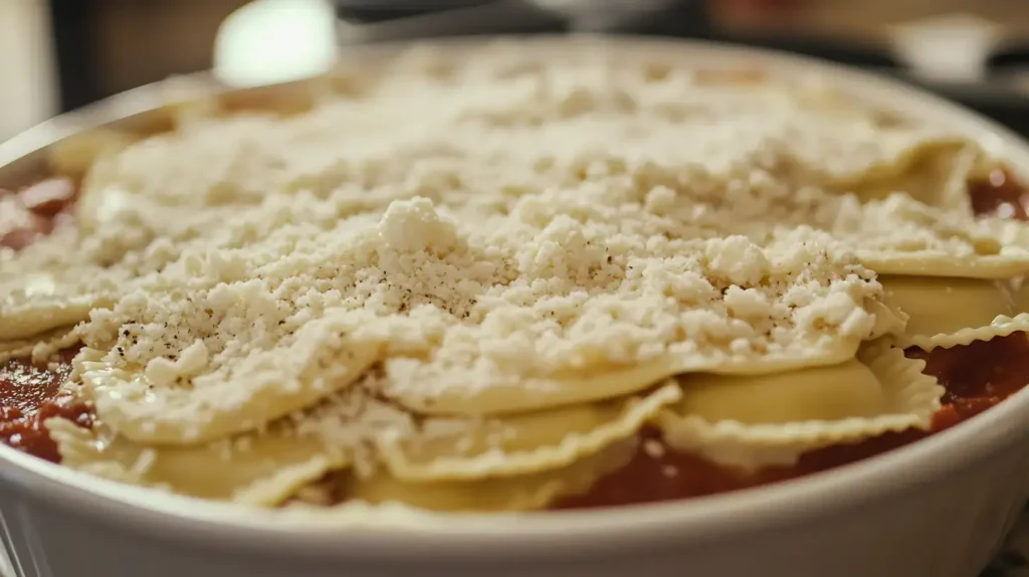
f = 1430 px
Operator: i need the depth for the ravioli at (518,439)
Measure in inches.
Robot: 11.4 in
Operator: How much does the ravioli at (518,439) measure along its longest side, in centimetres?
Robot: 6.0 cm
